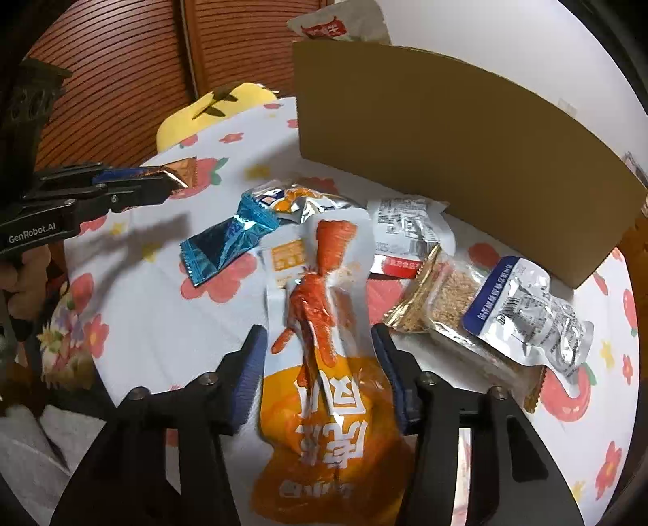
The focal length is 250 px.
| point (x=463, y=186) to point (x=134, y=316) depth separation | 2.7 centimeters |
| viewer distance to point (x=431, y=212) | 15.7 centimeters |
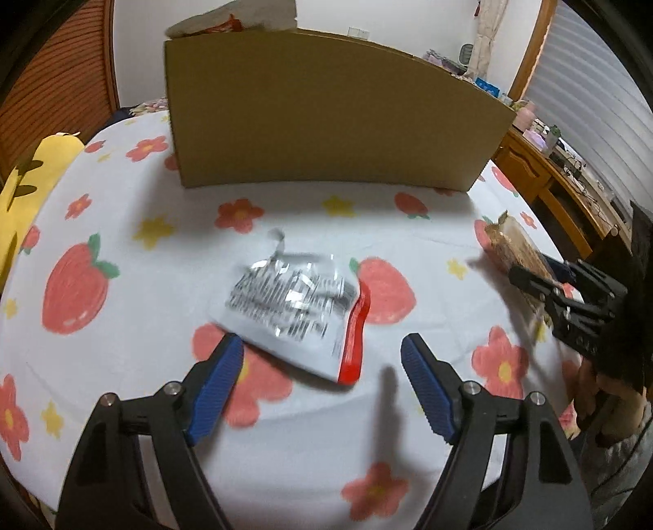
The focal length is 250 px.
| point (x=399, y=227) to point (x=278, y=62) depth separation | 8.0 centimeters |
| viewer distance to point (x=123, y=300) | 11.3 centimeters |
